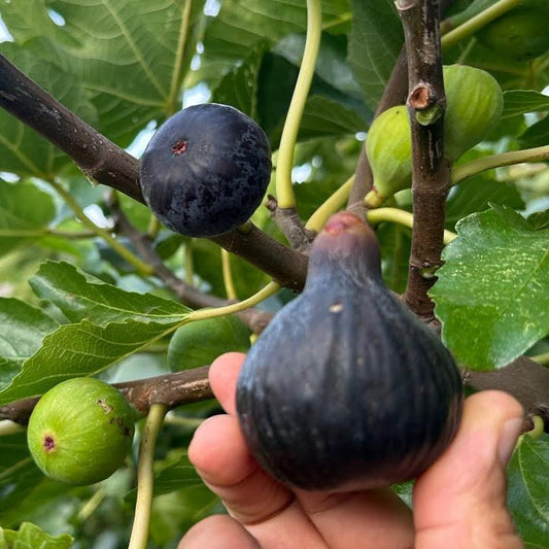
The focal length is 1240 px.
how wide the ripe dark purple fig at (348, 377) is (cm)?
5.8 cm.

